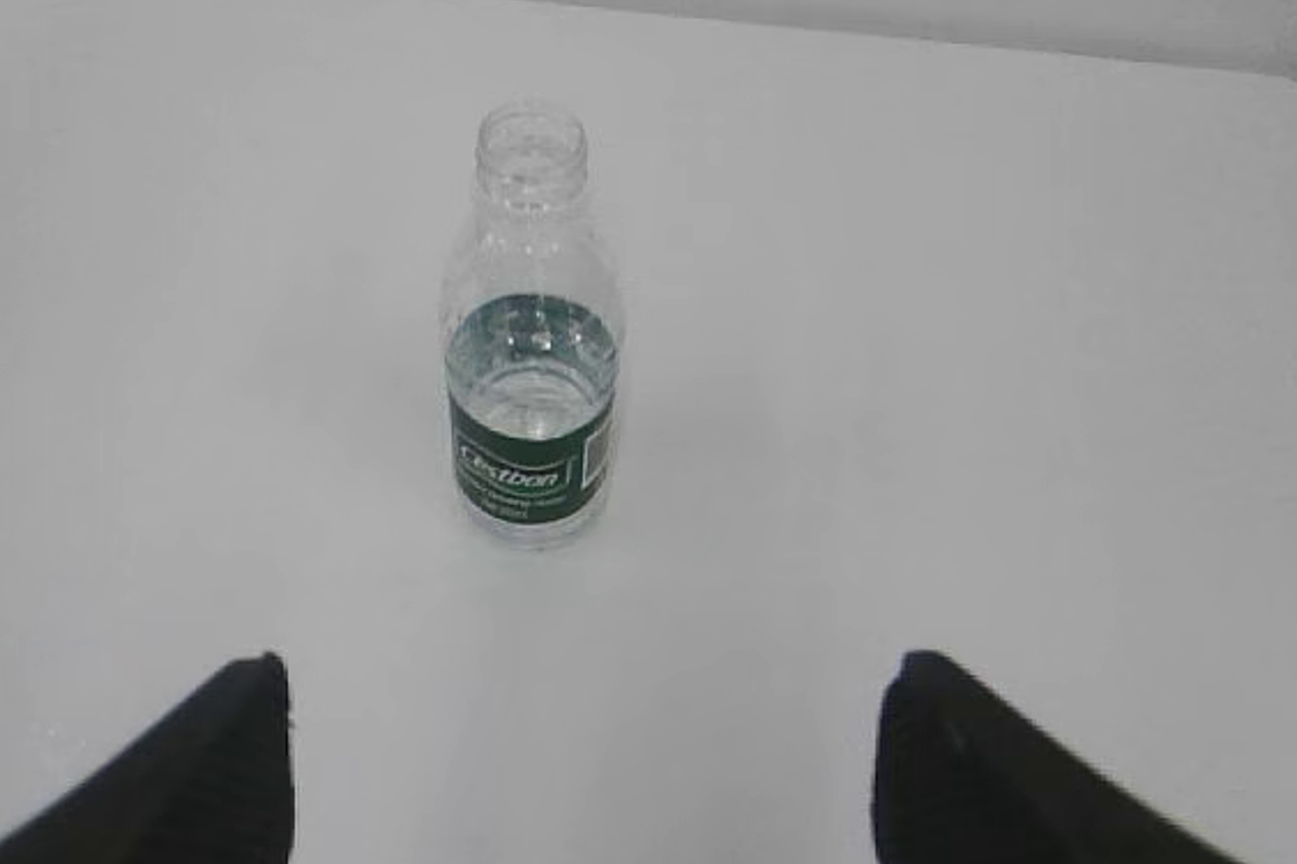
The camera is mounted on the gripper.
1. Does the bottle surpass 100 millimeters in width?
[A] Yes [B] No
B
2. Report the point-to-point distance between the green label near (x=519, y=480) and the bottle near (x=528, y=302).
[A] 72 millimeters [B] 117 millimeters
A
